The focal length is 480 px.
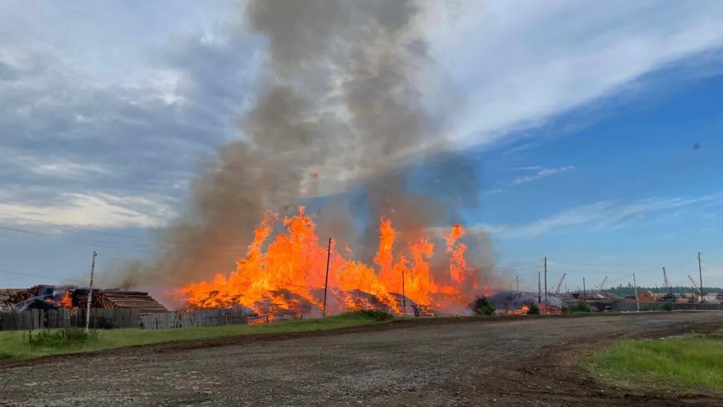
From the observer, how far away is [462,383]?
46.5 ft

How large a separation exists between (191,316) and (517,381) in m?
34.5

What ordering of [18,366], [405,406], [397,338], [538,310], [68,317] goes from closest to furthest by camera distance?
[405,406] → [18,366] → [397,338] → [68,317] → [538,310]

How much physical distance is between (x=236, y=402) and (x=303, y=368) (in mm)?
5958

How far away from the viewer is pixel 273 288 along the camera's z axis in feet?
234

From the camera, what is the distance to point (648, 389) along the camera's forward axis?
44.1 feet

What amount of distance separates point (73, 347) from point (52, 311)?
15104mm

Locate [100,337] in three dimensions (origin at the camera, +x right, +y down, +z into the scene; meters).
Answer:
(-14.70, 7.55, 27.05)

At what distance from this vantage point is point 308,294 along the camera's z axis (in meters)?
77.5

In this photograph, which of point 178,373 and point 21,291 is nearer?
point 178,373

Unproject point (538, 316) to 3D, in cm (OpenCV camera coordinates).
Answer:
(2144, 1364, 5819)

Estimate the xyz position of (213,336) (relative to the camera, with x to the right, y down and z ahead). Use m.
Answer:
(-9.69, 8.73, 31.53)

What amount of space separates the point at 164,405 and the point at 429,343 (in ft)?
57.7

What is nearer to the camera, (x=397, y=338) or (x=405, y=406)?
(x=405, y=406)

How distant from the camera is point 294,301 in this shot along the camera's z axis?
7050 cm

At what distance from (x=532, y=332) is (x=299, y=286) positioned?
47866 mm

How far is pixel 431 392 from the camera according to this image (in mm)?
12844

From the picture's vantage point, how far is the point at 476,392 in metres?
13.0

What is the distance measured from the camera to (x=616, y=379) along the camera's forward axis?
15.1 meters

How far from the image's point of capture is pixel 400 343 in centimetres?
2659

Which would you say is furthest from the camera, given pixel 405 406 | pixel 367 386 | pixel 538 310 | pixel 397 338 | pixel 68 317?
pixel 538 310

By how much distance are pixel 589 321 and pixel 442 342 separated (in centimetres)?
2745

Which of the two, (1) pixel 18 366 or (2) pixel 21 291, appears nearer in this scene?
(1) pixel 18 366
